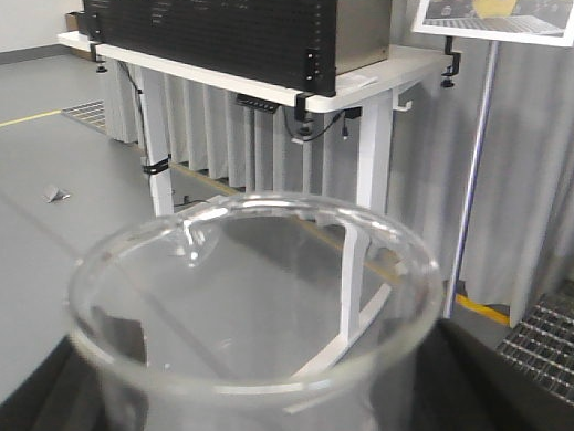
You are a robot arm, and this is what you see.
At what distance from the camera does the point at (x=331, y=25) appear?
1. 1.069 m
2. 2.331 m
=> 1
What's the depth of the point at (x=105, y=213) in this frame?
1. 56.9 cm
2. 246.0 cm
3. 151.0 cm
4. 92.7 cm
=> 2
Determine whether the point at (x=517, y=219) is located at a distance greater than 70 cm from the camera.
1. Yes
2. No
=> 1
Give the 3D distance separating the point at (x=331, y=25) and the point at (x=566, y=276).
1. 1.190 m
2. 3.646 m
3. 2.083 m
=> 1
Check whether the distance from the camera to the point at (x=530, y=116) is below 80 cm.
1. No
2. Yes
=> 1
